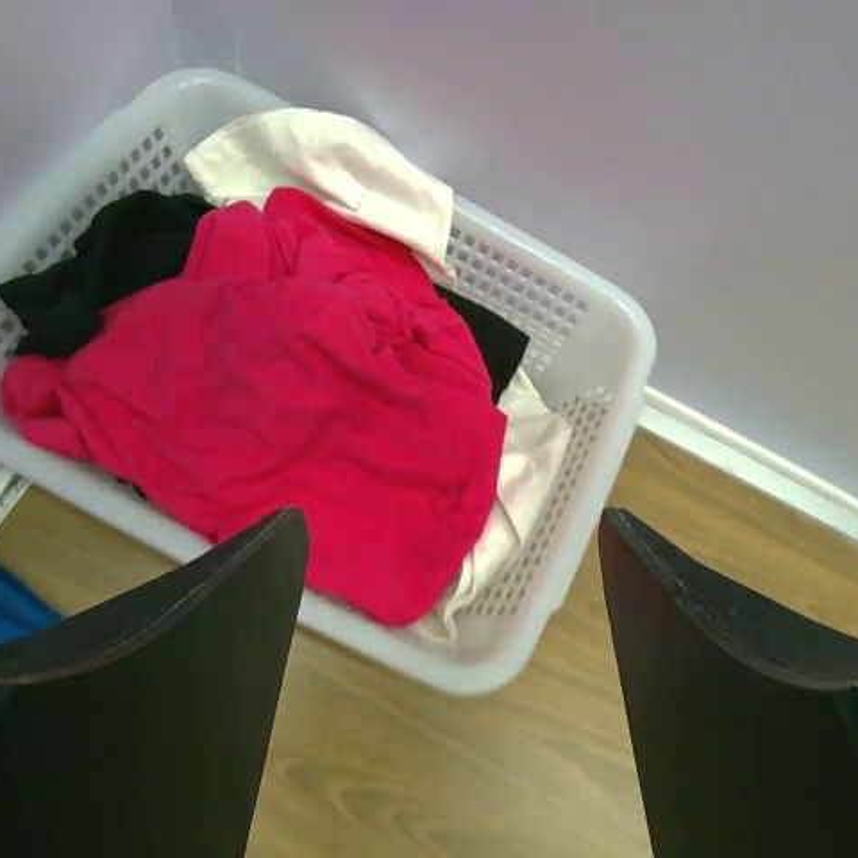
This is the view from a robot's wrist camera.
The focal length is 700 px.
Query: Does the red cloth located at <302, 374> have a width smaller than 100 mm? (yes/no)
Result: No.
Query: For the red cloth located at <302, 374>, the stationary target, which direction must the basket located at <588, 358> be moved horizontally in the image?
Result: Left.
